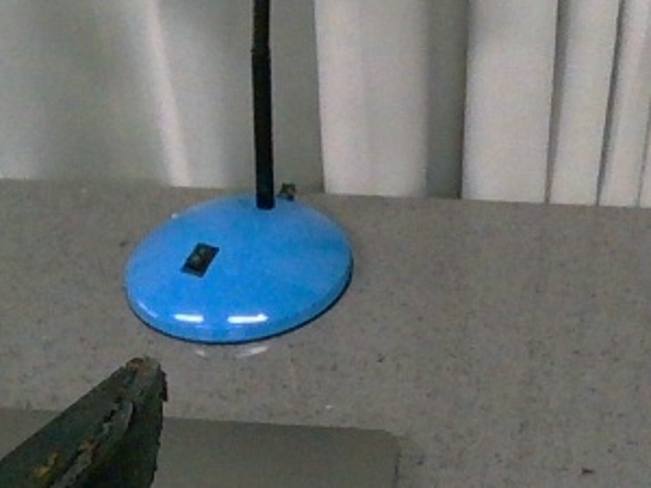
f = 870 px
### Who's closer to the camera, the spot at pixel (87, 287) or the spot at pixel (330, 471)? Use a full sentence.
Of the spot at pixel (87, 287) and the spot at pixel (330, 471), the one in front from the camera's view is the spot at pixel (330, 471).

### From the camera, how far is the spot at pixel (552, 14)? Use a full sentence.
The image puts the spot at pixel (552, 14) at a depth of 52.4 cm.

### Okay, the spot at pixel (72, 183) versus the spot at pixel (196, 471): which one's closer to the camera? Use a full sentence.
Checking the spot at pixel (72, 183) against the spot at pixel (196, 471), the one with less depth is the spot at pixel (196, 471).

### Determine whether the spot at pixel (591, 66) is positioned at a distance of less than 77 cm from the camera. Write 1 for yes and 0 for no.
1

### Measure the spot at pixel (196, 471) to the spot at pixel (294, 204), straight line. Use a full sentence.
The actual distance between the spot at pixel (196, 471) and the spot at pixel (294, 204) is close to 21.7 cm.

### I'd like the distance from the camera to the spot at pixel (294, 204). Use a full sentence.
The depth at the spot at pixel (294, 204) is 59.1 cm.

